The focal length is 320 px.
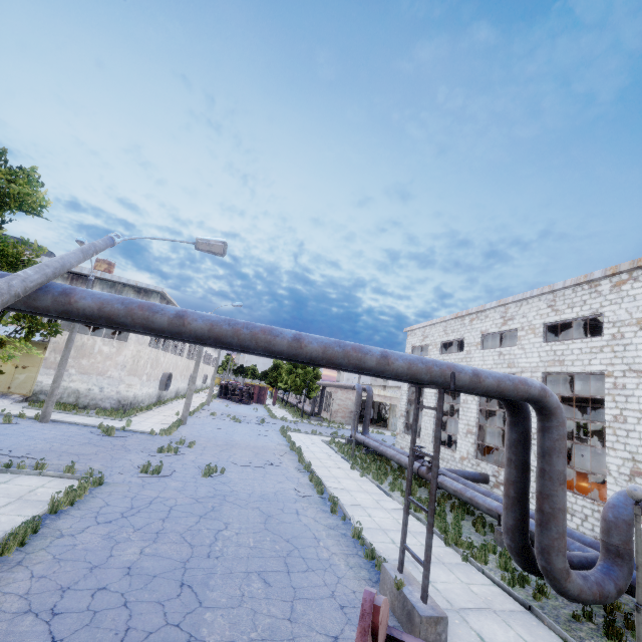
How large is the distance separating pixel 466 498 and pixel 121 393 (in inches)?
953

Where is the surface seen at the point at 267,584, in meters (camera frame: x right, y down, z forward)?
(-1.18, 5.78, 7.04)

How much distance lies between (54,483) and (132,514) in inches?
136

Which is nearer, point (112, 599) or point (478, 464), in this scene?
point (112, 599)

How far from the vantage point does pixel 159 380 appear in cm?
3262

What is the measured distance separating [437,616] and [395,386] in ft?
241

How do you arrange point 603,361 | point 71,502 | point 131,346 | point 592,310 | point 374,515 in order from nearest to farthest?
point 71,502, point 374,515, point 603,361, point 592,310, point 131,346

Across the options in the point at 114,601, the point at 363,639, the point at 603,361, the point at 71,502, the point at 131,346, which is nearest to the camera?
the point at 363,639

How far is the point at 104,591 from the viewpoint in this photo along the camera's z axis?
6027mm

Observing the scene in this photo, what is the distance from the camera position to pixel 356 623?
6.30 meters

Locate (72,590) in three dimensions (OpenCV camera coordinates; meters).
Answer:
(-4.58, 4.97, 5.92)

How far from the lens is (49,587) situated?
5895 millimetres

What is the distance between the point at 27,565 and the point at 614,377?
18.9 metres

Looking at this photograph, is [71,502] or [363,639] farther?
[71,502]

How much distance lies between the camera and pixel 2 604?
17.5ft

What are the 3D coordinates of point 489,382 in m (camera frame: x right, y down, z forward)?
(3.74, 1.37, 7.15)

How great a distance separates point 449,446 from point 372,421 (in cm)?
2550

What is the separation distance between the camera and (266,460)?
17812mm

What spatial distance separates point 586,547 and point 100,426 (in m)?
22.3

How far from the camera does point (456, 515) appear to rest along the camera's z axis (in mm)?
12352

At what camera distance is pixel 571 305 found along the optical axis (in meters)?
15.3

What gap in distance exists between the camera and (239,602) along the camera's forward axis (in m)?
6.34

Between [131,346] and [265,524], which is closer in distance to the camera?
[265,524]
